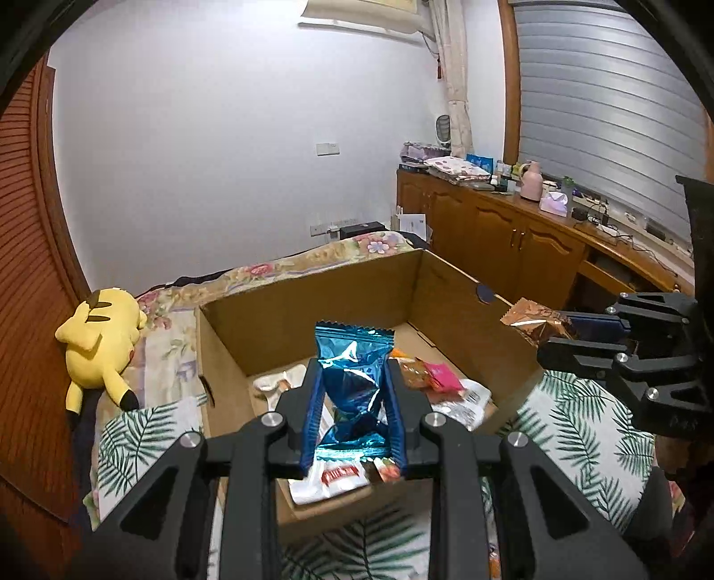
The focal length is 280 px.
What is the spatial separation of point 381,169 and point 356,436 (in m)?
2.211

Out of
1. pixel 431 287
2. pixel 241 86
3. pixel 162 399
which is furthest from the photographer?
pixel 241 86

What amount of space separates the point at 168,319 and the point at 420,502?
3.270 feet

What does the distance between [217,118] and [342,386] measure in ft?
6.062

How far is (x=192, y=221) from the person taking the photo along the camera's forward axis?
155.2 cm

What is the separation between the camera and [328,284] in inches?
13.14

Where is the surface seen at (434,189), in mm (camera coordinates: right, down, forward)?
(557, -750, 1778)

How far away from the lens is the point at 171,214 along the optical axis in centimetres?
144.5

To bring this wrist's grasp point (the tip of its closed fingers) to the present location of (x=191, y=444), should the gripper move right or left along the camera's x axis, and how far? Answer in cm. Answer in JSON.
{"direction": "left", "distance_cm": 4.8}

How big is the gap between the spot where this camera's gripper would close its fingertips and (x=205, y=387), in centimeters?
14.3

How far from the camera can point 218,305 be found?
278mm

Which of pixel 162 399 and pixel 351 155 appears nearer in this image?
pixel 162 399

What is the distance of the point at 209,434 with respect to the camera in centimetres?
14.7

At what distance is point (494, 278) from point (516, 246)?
274 mm

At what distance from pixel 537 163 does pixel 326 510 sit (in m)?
1.774

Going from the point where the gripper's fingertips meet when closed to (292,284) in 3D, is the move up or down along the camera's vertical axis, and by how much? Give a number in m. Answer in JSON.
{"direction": "up", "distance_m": 0.048}

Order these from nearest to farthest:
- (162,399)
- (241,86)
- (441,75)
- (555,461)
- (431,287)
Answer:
(555,461), (431,287), (162,399), (241,86), (441,75)

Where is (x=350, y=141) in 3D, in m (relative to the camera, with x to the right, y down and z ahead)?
(-0.039, -1.137, 1.786)

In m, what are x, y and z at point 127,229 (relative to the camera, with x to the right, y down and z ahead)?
(-1.510, -0.445, 1.312)

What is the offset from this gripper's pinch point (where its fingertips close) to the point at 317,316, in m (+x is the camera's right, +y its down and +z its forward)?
(-0.048, -0.009, 0.216)

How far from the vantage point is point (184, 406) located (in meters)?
0.290

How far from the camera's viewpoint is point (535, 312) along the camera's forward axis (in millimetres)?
130

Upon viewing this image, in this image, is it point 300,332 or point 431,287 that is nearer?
point 300,332

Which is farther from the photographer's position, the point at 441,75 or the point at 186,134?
the point at 441,75

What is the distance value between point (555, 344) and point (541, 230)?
1.374 meters

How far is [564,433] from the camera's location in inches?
9.42

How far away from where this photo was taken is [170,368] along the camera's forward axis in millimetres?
663
